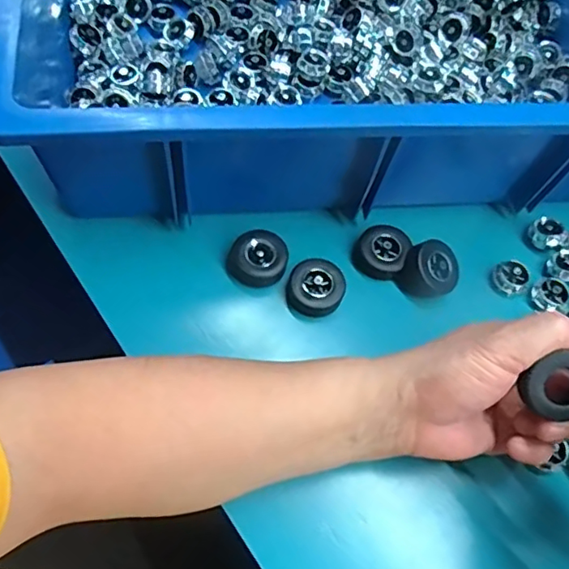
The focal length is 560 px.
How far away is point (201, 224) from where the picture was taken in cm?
39.6

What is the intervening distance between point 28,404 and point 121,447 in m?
0.048

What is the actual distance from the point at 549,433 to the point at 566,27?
1.237ft

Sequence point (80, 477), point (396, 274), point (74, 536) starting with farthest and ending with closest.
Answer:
point (74, 536) → point (396, 274) → point (80, 477)

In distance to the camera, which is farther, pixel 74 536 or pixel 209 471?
pixel 74 536

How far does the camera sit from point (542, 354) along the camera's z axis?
0.278 m

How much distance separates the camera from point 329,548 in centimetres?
31.3

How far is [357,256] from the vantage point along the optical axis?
1.276 feet

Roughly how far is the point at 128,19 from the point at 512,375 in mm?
383

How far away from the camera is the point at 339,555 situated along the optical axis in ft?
1.024

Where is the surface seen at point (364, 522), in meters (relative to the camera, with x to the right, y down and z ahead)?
(0.046, 0.137, 0.320)

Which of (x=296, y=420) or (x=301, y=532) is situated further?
(x=301, y=532)

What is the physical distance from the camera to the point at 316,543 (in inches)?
12.31

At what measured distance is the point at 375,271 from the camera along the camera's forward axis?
385 millimetres

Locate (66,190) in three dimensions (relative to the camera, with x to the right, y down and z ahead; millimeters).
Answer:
(-140, -60, 355)

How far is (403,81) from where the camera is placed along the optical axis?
1.420 feet

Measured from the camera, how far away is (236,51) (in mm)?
439

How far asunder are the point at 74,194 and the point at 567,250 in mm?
345

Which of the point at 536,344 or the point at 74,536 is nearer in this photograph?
the point at 536,344

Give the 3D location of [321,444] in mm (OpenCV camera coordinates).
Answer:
(19, 84, 290)

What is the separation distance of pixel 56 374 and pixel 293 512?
151mm

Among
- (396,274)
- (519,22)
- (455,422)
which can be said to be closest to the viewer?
(455,422)
